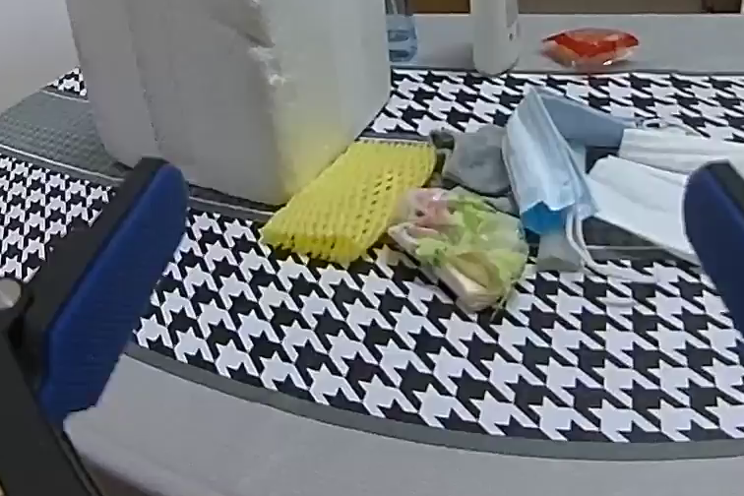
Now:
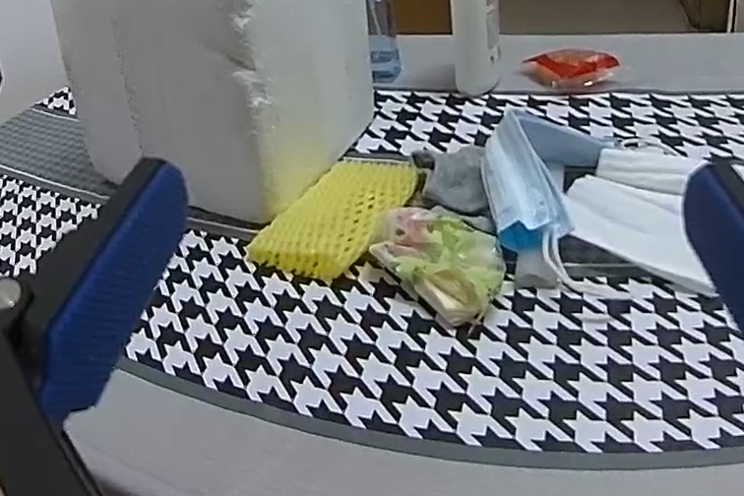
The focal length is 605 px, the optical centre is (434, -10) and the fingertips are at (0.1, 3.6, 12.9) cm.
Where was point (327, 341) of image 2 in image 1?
[344, 327]
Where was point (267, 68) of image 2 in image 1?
[283, 44]
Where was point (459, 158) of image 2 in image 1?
[479, 138]
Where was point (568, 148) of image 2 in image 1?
[590, 127]
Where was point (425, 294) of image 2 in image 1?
[446, 278]
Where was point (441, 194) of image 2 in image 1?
[461, 174]
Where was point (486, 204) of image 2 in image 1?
[508, 184]
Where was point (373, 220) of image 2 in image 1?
[392, 201]
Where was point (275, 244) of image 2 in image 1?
[290, 226]
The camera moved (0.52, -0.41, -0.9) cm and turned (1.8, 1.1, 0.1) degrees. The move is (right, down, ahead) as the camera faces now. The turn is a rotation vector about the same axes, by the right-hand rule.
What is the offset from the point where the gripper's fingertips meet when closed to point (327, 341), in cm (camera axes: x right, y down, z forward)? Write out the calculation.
In image 1: (344, 327)
Lens distortion: too large to triangulate
Depth by eye ≈ 25.7 cm
Right of the camera ≈ -5.2 cm
Down from the camera ≈ 17.2 cm
Offset = (right, down, depth) - fingertips = (-5.2, 17.2, 25.7) - (0.1, 3.6, 12.9) = (-5.3, 13.6, 12.8) cm
Between the fingers? no
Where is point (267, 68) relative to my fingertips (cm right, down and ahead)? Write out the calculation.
In image 1: (283, 44)
Lens distortion: small
With the camera's turn undone = (283, 44) rotated by (-1.8, -1.1, -0.1) degrees = (270, 64)
Shift in y = 64 - 68 = -4 px, too small to triangulate
Depth by eye ≈ 34.3 cm
Right of the camera ≈ -9.8 cm
Down from the camera ≈ 4.5 cm
Offset = (right, down, depth) - fingertips = (-9.8, 4.5, 34.3) - (0.1, 3.6, 12.9) = (-9.9, 0.9, 21.4) cm
Between the fingers? no
